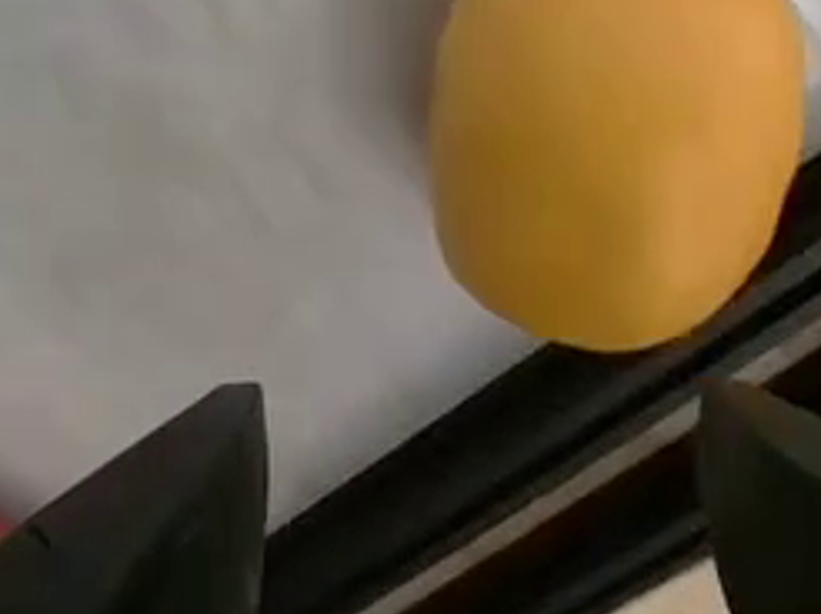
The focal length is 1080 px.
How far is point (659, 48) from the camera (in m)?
0.138
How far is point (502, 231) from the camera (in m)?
0.158
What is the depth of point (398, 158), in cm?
19.4
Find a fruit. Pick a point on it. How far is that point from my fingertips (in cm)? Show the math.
Where the fingertips would meet: at (487, 433), depth ≈ 10.9 cm
Fruit: at (612, 101), depth ≈ 14.2 cm
Ahead = object depth − fingertip depth = 14.2 − 10.9 = 3.3 cm
Right of the fingertips ≈ 2.0 cm
Down from the fingertips ≈ -3.8 cm
Straight-line distance = √(ahead² + right² + down²) = √(3.3² + 2.0² + (-3.8)²) = 5.4 cm
